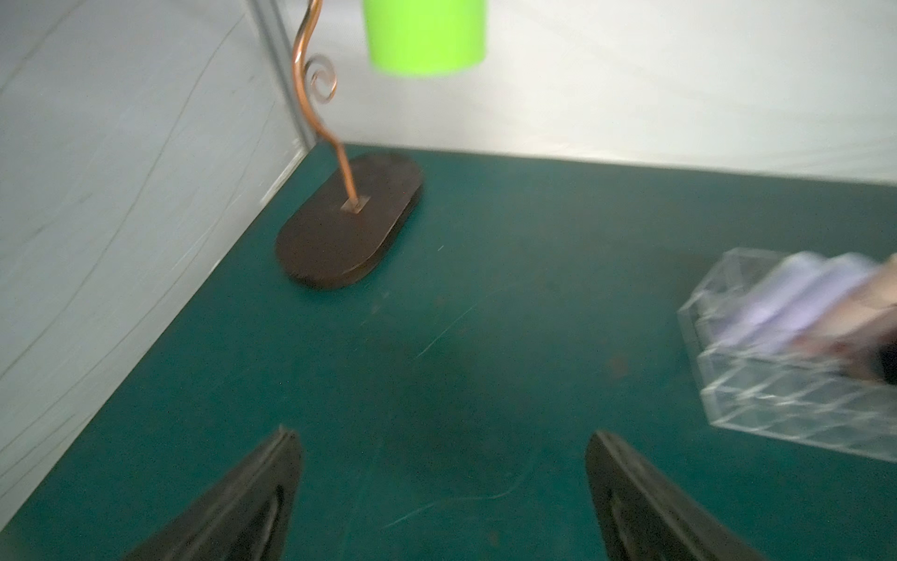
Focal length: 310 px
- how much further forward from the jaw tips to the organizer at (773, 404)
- 10.0 cm
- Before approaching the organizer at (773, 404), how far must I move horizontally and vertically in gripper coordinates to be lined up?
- 24.0 cm to the right, 9.5 cm down
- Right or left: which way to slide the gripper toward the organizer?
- right
